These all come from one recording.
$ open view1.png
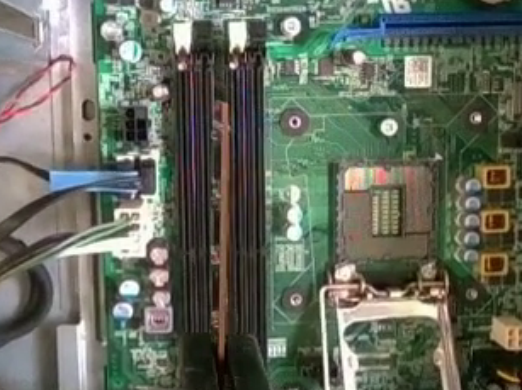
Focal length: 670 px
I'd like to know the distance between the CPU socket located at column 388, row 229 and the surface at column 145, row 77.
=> Close to 119 mm.
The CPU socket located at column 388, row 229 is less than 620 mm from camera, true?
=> Yep.
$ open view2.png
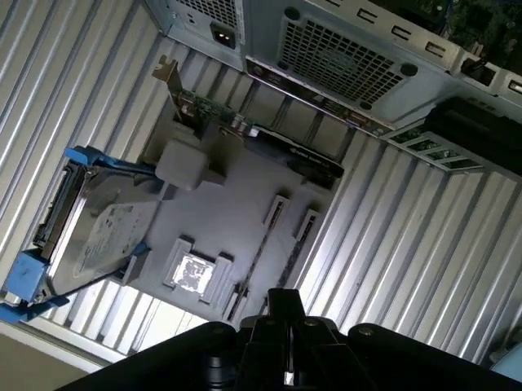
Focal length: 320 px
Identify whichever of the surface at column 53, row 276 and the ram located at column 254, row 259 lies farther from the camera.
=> Probably the ram located at column 254, row 259.
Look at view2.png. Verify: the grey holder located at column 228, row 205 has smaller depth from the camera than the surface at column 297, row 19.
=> Nope.
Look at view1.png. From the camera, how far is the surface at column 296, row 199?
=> Looks like 284 mm.
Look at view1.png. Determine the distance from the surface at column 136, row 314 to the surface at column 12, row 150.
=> About 87 mm, straight-line.
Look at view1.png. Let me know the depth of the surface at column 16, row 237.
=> Depth: 267 mm.
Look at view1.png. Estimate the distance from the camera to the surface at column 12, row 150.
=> 275 mm, roughly.
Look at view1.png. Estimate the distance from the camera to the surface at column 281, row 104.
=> Depth: 277 mm.
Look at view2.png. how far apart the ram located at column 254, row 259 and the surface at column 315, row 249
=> It comes to 69 mm.
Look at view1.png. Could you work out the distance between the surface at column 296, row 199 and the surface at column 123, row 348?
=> Best guess: 96 mm.
